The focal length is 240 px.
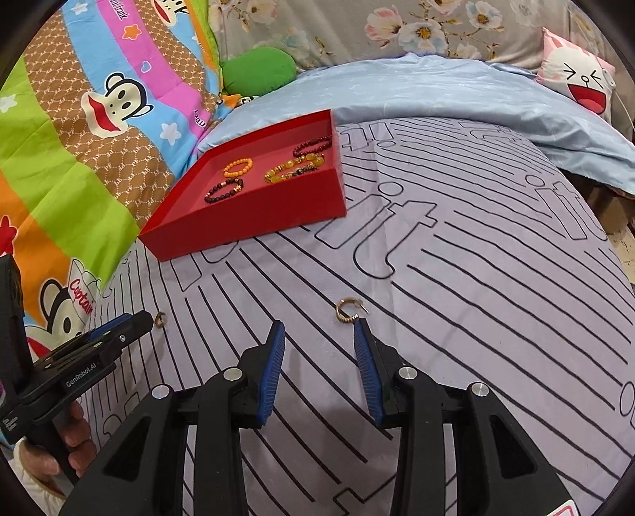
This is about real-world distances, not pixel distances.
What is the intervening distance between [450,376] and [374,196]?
17.6 cm

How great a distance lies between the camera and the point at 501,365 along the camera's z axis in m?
0.103

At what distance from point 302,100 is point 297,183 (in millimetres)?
460

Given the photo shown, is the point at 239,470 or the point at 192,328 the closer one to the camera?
the point at 239,470

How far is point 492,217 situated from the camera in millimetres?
169

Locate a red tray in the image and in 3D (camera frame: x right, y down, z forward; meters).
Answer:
[246,222], at (-0.068, -0.042, 0.222)

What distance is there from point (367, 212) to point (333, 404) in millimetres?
161

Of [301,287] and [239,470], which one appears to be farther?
[301,287]

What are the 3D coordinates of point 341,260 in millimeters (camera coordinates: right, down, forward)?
(18, -6, 189)

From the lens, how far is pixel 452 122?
0.315m

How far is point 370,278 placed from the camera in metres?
0.171

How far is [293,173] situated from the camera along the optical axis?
27.0 cm

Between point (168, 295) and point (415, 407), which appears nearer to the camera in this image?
point (415, 407)

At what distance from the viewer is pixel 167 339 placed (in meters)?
0.188

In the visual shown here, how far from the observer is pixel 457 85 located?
38.7 centimetres

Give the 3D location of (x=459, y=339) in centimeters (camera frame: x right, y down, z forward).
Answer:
(8.2, 4.2, 12.3)

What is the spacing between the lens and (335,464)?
9.9 centimetres

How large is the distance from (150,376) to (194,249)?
0.145 meters
